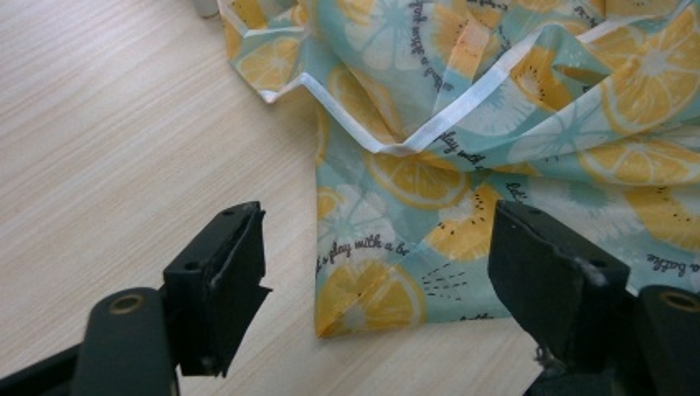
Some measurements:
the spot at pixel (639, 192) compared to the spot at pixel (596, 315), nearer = the spot at pixel (596, 315)
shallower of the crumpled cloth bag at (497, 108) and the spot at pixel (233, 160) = the crumpled cloth bag at (497, 108)
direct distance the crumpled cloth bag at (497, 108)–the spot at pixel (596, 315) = 97 millimetres
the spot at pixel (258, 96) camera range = 195 millimetres
